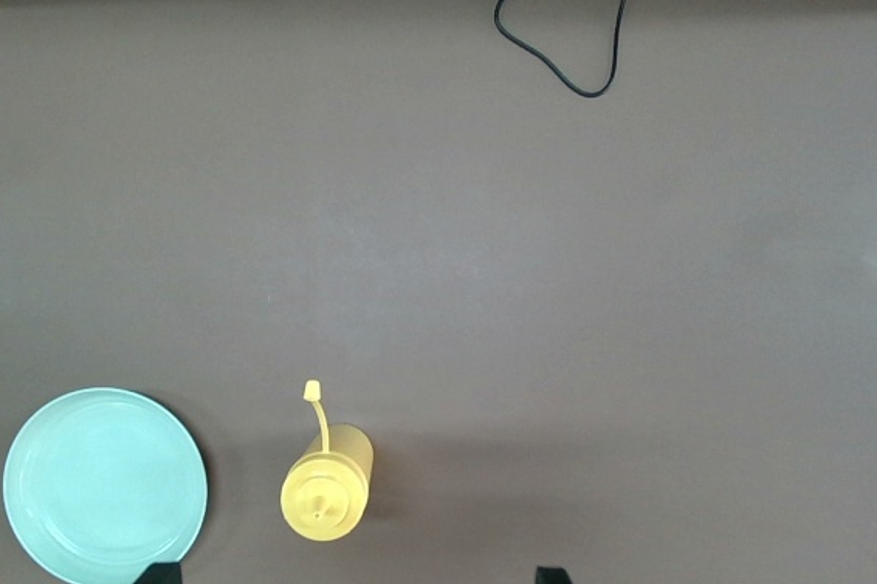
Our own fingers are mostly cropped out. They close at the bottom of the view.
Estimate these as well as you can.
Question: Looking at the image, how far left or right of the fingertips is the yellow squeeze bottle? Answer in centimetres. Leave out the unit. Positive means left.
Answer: 4.2

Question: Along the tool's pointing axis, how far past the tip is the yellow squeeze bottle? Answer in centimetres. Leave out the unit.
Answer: 25.8

